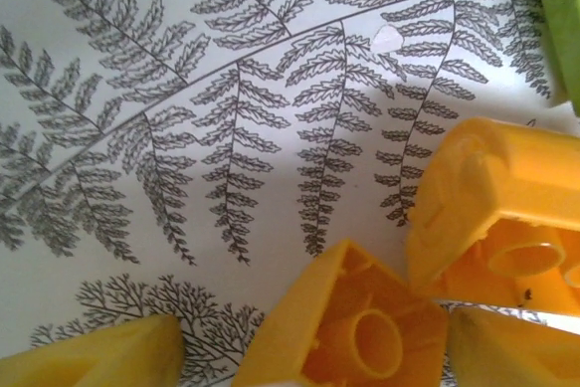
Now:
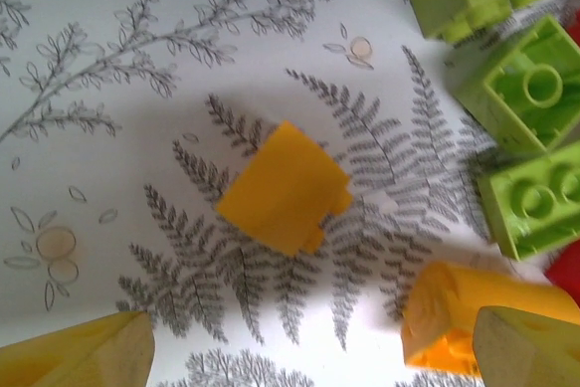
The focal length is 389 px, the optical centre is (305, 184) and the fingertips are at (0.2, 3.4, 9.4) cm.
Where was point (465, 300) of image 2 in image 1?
[517, 169]
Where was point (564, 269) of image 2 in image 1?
out of view
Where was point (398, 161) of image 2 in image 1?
out of view
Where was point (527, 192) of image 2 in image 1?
out of view
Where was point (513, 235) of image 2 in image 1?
out of view
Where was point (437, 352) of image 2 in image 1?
[464, 272]
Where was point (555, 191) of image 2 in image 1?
out of view
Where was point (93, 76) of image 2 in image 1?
out of view
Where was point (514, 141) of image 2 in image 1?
out of view
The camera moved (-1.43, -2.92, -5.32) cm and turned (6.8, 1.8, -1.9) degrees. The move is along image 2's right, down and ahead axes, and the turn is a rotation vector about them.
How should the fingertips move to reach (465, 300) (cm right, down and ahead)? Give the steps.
In image 1: (517, 169)
Lens distortion: small
Corrected for the turn = (517, 169) rotated by (-6.8, -1.8, 1.9) degrees = (502, 222)
Parallax in y = 222 - 300 = -78 px
Pixels from centre = 222 - 184 = 38 px
Depth = (focal length * move down - pixels from centre * move ahead) / parallax = (389 * (-2.92) - 38 * (-5.32)) / (-78) = (-1135.88 - (-202.16)) / (-78) = -933.72 / (-78) = 12.0 cm
Right of the camera = (x - centre x) * depth / focal length = (465 - 305) * 12.0 / 389 = 4.9 cm
Down from the camera = (y - centre y) * depth / focal length = (300 - 184) * 12.0 / 389 = 3.6 cm
From the fingertips = (right, down, depth) - fingertips = (4.9, 3.6, 12.0) - (0.2, 3.4, 9.4) = (4.7, 0.2, 2.6) cm
Between the fingers? no
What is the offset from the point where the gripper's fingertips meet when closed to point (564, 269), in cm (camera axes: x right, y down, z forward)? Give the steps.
In image 1: out of view, so can't triangulate
Depth: about 14.4 cm
Right of the camera = (x - centre x) * depth / focal length = (564 - 305) * 14.4 / 389 = 9.6 cm
Down from the camera = (y - centre y) * depth / focal length = (269 - 184) * 14.4 / 389 = 3.1 cm
From the fingertips = (right, down, depth) - fingertips = (9.6, 3.1, 14.4) - (0.2, 3.4, 9.4) = (9.4, -0.3, 5.0) cm
Between the fingers? no
